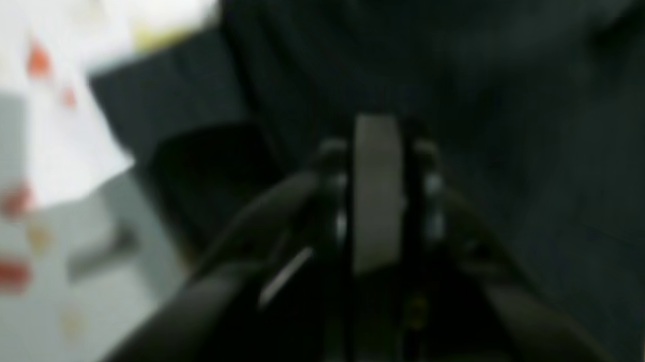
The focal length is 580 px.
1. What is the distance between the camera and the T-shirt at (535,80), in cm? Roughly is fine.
18cm
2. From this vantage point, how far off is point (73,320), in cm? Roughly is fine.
15cm
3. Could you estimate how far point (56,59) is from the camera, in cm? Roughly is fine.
16cm
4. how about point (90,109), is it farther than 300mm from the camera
no
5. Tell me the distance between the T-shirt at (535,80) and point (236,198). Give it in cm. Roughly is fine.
10cm
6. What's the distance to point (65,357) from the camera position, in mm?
149mm
